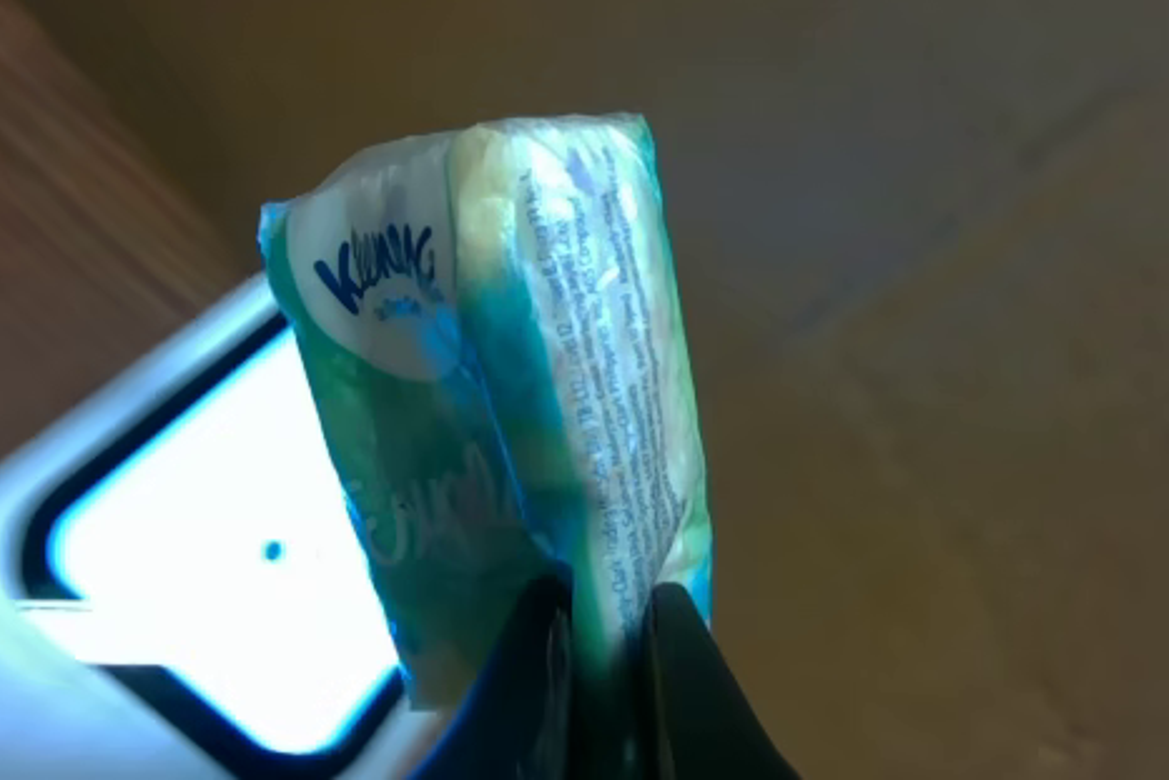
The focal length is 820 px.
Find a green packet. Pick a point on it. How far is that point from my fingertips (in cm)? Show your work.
Where the fingertips would meet: pixel (628, 623), depth ≈ 9.5 cm
Green packet: pixel (467, 264), depth ≈ 7.8 cm
Ahead = object depth − fingertip depth = 7.8 − 9.5 = -1.7 cm
Right of the fingertips ≈ -1.5 cm
Down from the fingertips ≈ -4.1 cm
Distance = √(ahead² + right² + down²) = √((-1.7)² + (-1.5)² + (-4.1)²) = 4.7 cm
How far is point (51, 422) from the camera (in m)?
0.21
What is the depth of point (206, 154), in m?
0.29
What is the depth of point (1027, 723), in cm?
23.8
